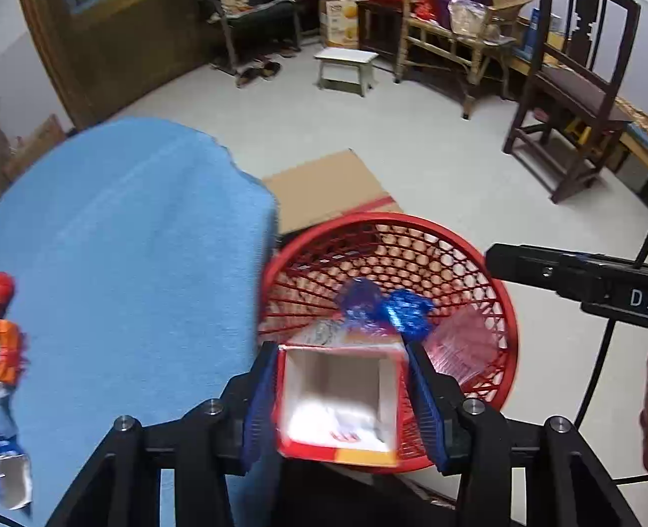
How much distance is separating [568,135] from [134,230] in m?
1.719

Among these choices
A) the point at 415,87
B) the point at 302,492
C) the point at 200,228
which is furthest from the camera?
the point at 415,87

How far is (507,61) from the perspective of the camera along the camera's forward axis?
47.49 inches

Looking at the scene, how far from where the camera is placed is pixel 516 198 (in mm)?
1017

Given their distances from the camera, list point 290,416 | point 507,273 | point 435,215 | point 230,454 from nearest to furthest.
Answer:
point 230,454 → point 290,416 → point 507,273 → point 435,215

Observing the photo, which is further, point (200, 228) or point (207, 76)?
point (207, 76)

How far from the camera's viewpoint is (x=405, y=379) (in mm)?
103

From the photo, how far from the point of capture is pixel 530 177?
107.3 centimetres

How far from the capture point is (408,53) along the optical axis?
1405 millimetres

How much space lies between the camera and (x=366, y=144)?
4.065 ft

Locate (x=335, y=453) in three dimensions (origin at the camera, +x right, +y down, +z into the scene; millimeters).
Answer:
(3, 67, 93)

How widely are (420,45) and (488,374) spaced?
1.644 meters

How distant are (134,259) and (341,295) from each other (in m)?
0.223

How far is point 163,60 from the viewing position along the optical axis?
182.2 centimetres

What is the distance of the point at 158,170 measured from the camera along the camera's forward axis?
0.306 metres

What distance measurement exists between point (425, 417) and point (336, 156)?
52.3 cm

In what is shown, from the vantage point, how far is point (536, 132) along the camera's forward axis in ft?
3.730

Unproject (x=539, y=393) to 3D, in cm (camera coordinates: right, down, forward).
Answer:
(58.7, 35.4, 62.7)

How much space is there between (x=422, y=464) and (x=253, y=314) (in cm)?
16.6

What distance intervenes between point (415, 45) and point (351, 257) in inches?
65.83

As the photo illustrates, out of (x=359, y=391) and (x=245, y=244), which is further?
(x=245, y=244)

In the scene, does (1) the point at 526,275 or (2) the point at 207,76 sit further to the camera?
(2) the point at 207,76

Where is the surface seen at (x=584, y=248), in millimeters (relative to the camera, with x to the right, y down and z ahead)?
(1012, -67, 874)
